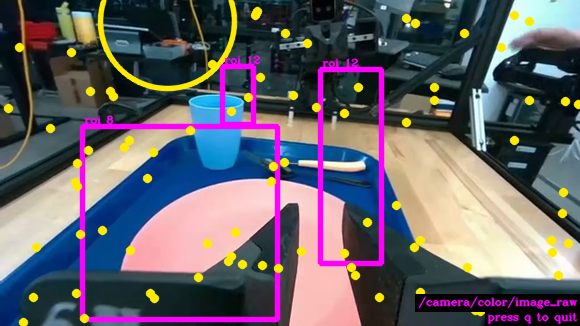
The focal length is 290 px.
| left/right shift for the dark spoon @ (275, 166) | 4cm to the left |
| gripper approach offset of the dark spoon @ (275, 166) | 34cm |
